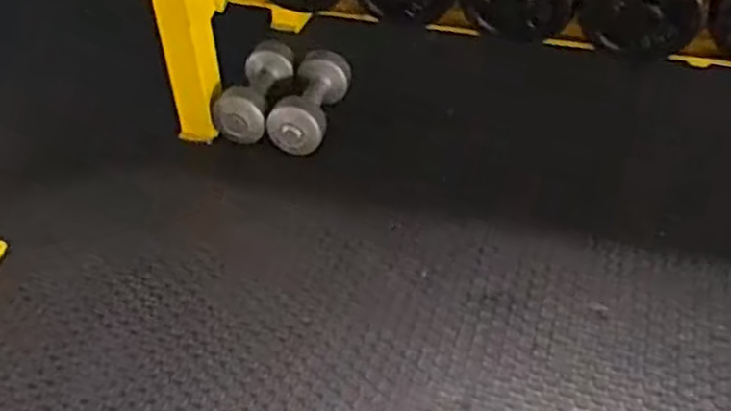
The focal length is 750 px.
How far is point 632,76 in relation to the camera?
3.399ft

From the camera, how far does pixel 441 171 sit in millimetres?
1149

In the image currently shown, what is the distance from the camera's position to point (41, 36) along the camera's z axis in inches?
61.45

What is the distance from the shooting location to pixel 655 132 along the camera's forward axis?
3.466 ft

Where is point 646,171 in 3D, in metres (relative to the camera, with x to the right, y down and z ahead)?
(0.401, -0.049, 1.070)

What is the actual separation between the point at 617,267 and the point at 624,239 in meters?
0.06

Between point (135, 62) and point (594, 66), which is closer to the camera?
point (594, 66)

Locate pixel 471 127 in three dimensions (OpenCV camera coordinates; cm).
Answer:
(16.0, -11.8, 113.3)

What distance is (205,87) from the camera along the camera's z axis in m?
1.22

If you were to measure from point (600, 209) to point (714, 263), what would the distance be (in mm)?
168

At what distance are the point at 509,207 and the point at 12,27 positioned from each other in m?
1.04

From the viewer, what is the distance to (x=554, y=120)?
109.6 cm

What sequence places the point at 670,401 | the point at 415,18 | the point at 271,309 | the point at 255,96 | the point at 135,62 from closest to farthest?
the point at 670,401 < the point at 271,309 < the point at 415,18 < the point at 255,96 < the point at 135,62

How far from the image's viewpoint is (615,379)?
2.950ft

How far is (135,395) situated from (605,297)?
2.003ft

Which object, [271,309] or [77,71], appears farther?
[77,71]

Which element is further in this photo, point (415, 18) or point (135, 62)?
point (135, 62)

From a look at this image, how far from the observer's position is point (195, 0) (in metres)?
1.13

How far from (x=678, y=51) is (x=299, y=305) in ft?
2.00

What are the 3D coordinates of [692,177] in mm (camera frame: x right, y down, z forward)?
(457, -40, 1051)

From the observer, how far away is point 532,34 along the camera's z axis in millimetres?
1049

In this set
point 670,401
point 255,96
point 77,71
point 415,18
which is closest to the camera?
point 670,401

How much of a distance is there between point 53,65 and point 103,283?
0.77 meters
